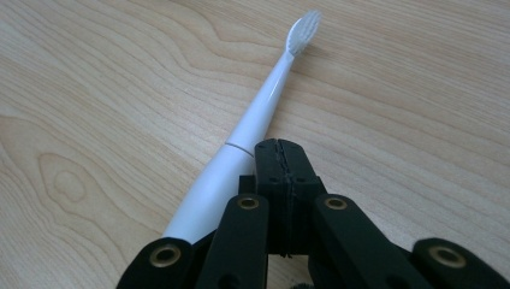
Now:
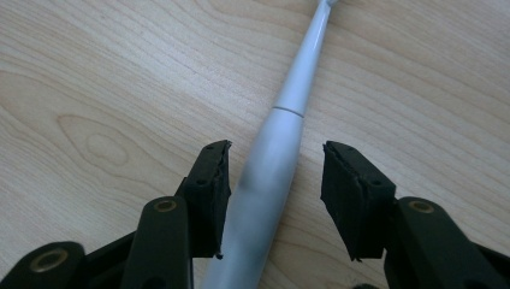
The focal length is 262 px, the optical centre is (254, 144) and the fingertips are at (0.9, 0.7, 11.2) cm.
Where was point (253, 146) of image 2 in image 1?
[195, 182]
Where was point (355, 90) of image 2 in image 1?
[319, 133]
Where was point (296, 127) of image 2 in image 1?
[242, 163]
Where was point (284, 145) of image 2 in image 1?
[224, 179]
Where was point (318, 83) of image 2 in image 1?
[278, 126]
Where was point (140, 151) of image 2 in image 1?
[97, 188]
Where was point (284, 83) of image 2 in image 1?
[238, 123]
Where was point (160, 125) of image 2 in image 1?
[122, 165]
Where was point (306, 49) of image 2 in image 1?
[263, 93]
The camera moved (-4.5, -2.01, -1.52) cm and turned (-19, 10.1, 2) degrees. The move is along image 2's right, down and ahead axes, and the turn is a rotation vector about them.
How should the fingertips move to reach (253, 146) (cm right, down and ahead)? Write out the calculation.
Match in image 1: (195, 182)
Lens distortion: small
Without the rotation = (195, 182) rotated by (19, -10.1, -2) degrees = (143, 97)
Parallax in x = 143 - 253 = -110 px
Pixels from centre = 143 - 254 = -111 px
Depth = (focal length * move right - pixels from centre * move ahead) / parallax = (262 * (-4.5) - (-111) * (-1.52)) / (-110) = (-1179 - 168.72) / (-110) = -1347.72 / (-110) = 12.3 cm
Right of the camera = (x - centre x) * depth / focal length = (253 - 254) * 12.3 / 262 = 0.0 cm
Down from the camera = (y - centre y) * depth / focal length = (146 - 144) * 12.3 / 262 = 0.1 cm
Offset = (right, down, depth) - fingertips = (0.0, 0.1, 12.3) - (0.9, 0.7, 11.2) = (-0.9, -0.6, 1.1) cm
Would closing now pinch that exact spot? maybe
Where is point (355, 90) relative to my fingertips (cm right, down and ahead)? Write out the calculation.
Match in image 1: (319, 133)
Lens distortion: small
Without the rotation = (319, 133) rotated by (19, -10.1, -2) degrees = (272, 41)
Parallax in x = 272 - 355 = -83 px
Pixels from centre = 272 - 254 = 18 px
Depth = (focal length * move right - pixels from centre * move ahead) / parallax = (262 * (-4.5) - 18 * (-1.52)) / (-83) = (-1179 - (-27.36)) / (-83) = -1151.64 / (-83) = 13.9 cm
Right of the camera = (x - centre x) * depth / focal length = (355 - 254) * 13.9 / 262 = 5.4 cm
Down from the camera = (y - centre y) * depth / focal length = (90 - 144) * 13.9 / 262 = -2.9 cm
Offset = (right, down, depth) - fingertips = (5.4, -2.9, 13.9) - (0.9, 0.7, 11.2) = (4.5, -3.6, 2.7) cm
Would closing now pinch that exact spot? no
